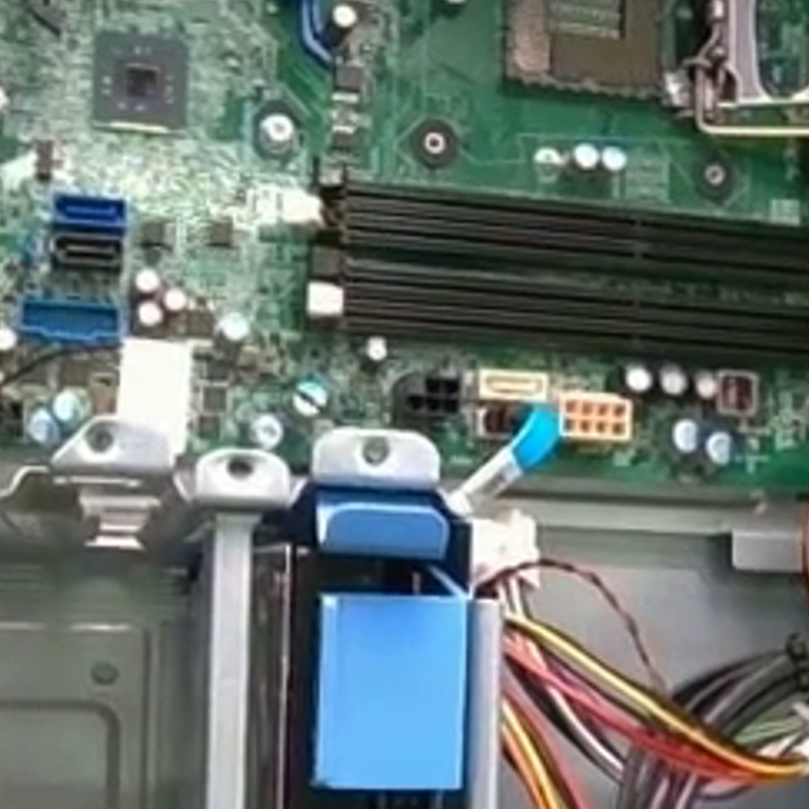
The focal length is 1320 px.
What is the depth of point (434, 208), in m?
0.316
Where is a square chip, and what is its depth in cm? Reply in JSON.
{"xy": [580, 21], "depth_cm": 33.0}
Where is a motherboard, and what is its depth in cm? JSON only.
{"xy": [337, 138], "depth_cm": 31.6}
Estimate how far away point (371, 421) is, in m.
0.317
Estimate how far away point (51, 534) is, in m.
0.307
